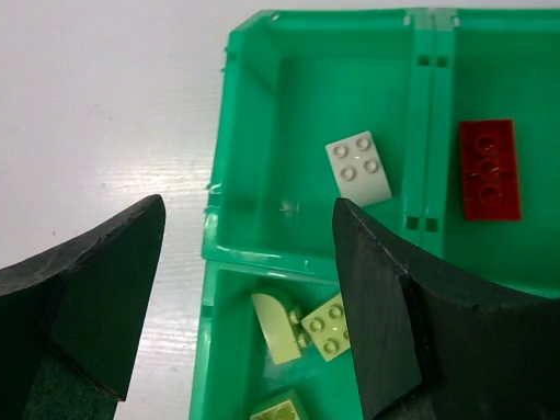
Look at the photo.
> If objects are stored in an array ordered by image column, with index 0 at the left, which gets index 0: the red brick near column 488, row 169 or the whitish brick near column 360, row 168?
The whitish brick
> If the photo were rotated 180 degrees, which side of the red brick near column 488, row 169 would the whitish brick near column 360, row 168 be on, left or right?
Right
